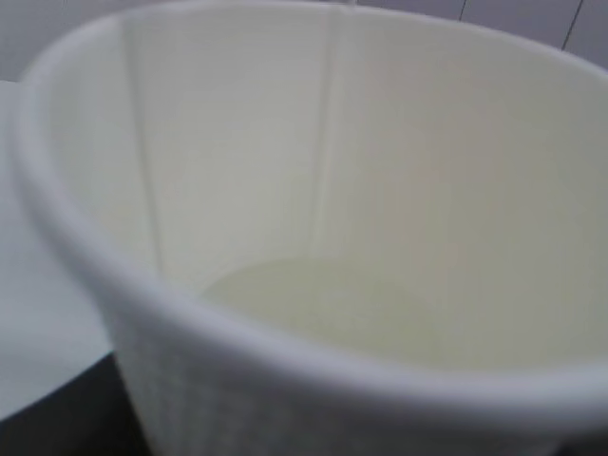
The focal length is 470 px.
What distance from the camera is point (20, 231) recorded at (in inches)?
11.46

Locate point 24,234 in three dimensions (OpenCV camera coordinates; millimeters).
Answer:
(-172, 13, 290)

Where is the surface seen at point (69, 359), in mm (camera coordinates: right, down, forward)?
(-109, 68, 219)

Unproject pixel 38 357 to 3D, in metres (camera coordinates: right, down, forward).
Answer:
(-0.124, 0.067, 0.219)

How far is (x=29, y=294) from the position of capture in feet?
0.820

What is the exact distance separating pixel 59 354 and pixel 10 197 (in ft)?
0.496

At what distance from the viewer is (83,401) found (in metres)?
0.076

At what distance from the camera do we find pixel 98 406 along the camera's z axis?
0.079m

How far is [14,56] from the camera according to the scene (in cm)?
57.6

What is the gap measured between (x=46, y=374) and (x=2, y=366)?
0.079 ft

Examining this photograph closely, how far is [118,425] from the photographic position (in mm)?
85

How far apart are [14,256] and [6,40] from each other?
0.425 metres

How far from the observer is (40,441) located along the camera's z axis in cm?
6.4

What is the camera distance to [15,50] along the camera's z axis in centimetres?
57.4

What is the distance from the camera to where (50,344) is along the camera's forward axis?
0.226 m
